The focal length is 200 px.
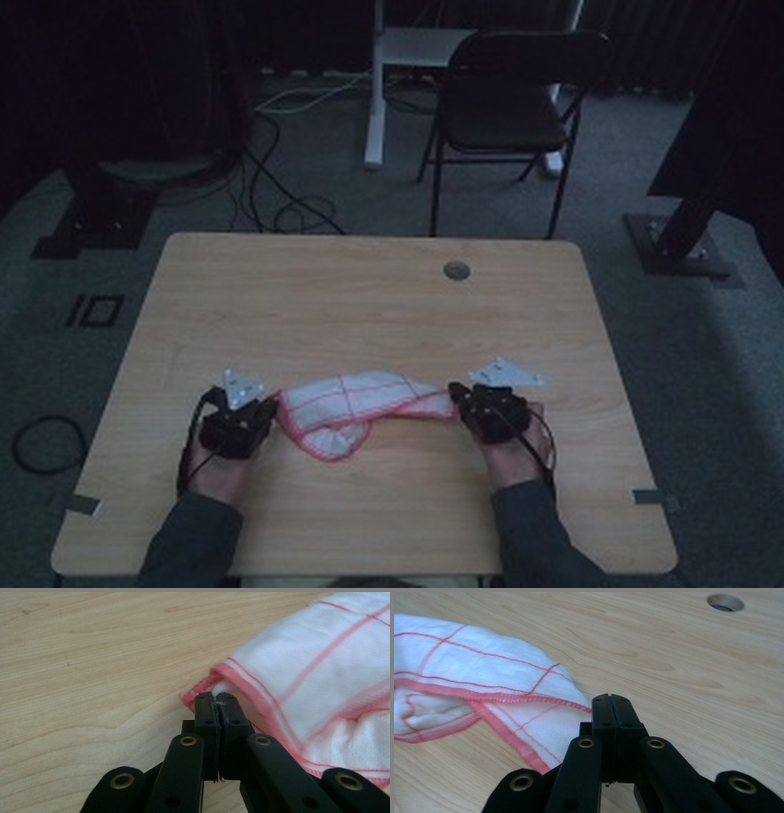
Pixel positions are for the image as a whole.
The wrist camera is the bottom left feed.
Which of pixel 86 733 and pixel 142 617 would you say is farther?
pixel 142 617

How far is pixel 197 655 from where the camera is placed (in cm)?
17.2

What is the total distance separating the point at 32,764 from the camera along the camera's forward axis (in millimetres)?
124

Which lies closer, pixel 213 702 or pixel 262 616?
pixel 213 702

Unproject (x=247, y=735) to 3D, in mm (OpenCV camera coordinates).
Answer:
(20, 13, 77)

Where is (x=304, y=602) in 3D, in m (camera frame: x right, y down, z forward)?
(0.117, -0.107, 0.211)

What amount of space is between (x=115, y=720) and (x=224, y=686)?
0.08 meters

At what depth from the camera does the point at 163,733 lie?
0.14 m

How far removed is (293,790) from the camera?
0.05 meters

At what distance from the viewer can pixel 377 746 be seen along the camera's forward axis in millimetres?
108

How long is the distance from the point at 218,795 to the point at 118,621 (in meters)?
0.17

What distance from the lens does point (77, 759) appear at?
0.414 feet

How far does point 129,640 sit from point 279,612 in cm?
15.1

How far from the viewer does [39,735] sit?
0.440ft

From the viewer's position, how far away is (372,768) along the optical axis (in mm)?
103

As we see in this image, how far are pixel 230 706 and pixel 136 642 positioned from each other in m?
0.12

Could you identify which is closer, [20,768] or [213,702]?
[213,702]
